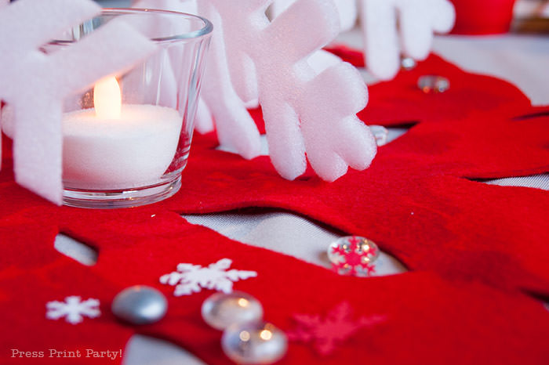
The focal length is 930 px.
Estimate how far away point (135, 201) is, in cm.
34.3
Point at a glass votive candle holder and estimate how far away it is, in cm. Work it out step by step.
Location: (135, 115)
Opposite edges: (97, 207), (176, 13)
Apparent span = sqrt((176 - 97)**2 + (207 - 13)**2) = 209 px
Real span ~ 7.7 cm
Depth = focal length * real span / apparent span = 930 * 7.7 / 209 = 34.3 cm
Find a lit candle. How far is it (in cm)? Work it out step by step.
Location: (118, 142)
Opposite edges: (63, 154), (180, 128)
Apparent span = sqrt((180 - 63)**2 + (154 - 128)**2) = 120 px
Real span ~ 4.3 cm
Depth = focal length * real span / apparent span = 930 * 4.3 / 120 = 33.3 cm
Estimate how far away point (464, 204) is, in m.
0.34
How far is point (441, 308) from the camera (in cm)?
27.7
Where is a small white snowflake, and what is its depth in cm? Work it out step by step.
Location: (205, 277)
Opposite edges: (160, 281), (256, 272)
Apparent span = sqrt((256 - 160)**2 + (281 - 272)**2) = 96 px
Real span ~ 3.0 cm
Depth = focal length * real span / apparent span = 930 * 3.0 / 96 = 29.1 cm
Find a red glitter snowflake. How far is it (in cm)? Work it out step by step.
Location: (329, 327)
Opposite edges: (288, 337), (384, 316)
Apparent span = sqrt((384 - 288)**2 + (337 - 316)**2) = 98 px
Real span ~ 2.8 cm
Depth = focal length * real span / apparent span = 930 * 2.8 / 98 = 26.6 cm
